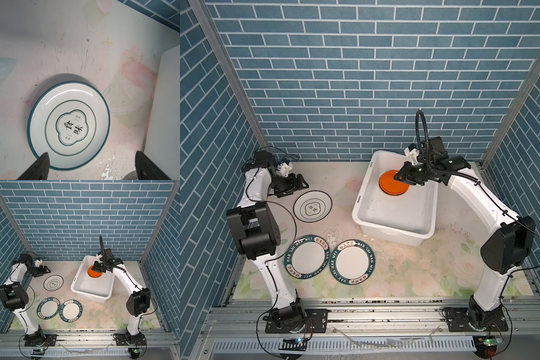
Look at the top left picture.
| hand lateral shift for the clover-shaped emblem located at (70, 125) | left: 47 mm |
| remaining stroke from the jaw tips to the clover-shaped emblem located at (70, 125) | 123 mm |
